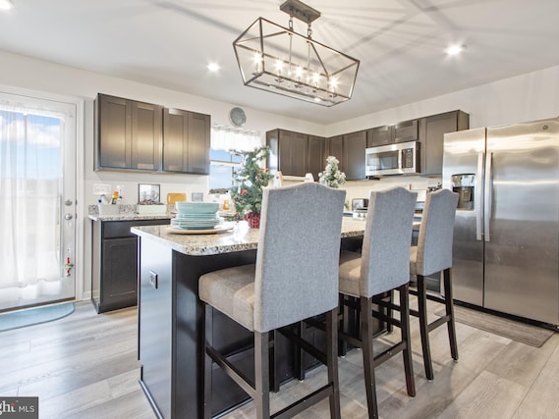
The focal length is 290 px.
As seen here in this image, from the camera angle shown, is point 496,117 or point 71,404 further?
point 496,117

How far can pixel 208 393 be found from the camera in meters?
1.42

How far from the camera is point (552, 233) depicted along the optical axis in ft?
8.06

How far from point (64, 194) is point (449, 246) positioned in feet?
12.5

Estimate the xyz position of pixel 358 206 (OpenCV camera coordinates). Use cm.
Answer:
(132, -5, 480)

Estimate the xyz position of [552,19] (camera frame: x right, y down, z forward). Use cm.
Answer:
(214, -149, 221)

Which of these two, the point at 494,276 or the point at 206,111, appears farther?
the point at 206,111

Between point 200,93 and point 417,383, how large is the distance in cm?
397

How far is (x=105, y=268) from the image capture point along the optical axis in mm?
2939

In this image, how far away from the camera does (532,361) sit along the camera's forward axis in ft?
6.59

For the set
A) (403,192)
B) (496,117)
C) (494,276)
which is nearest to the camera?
(403,192)

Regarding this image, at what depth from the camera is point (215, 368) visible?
149 centimetres

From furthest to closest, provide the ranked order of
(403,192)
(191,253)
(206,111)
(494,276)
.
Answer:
1. (206,111)
2. (494,276)
3. (403,192)
4. (191,253)

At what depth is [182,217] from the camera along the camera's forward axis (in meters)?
1.58

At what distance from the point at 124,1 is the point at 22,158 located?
2.00 meters

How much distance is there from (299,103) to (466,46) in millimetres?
2195

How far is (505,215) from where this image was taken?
270cm

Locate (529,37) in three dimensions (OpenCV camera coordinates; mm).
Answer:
(2183, -1503, 2474)

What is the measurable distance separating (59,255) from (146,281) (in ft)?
7.50

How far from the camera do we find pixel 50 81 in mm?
3106

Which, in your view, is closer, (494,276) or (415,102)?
(494,276)

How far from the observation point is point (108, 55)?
2917 mm

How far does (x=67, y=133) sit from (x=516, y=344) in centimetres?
474
